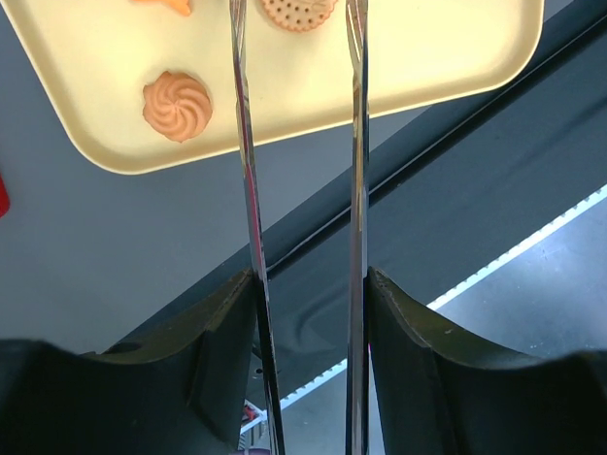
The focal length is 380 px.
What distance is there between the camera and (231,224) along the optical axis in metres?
0.290

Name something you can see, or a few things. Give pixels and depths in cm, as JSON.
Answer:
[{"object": "round tan cookie", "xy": [298, 9], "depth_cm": 22.1}, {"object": "orange swirl", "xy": [176, 104], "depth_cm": 23.1}]

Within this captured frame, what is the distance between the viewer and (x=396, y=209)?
300 mm

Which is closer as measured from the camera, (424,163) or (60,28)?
(60,28)

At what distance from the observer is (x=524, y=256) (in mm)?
336

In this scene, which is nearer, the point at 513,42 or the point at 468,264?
the point at 513,42

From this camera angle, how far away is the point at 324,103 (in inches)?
10.08

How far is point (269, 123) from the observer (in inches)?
10.13

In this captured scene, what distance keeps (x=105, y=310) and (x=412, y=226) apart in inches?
10.22

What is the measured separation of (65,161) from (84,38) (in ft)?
0.263

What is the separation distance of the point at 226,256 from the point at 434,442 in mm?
249

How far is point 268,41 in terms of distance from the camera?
0.770 ft

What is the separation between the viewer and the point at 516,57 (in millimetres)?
251

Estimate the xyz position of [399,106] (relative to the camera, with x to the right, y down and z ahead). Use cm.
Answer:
(6.6, -8.3, 25.7)

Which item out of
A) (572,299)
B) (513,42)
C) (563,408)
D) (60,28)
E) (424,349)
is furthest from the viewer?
(572,299)

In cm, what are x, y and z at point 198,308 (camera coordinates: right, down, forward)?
(-2.8, 2.1, 10.1)

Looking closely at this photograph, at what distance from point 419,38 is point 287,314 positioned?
0.234m

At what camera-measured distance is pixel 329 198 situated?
297 millimetres
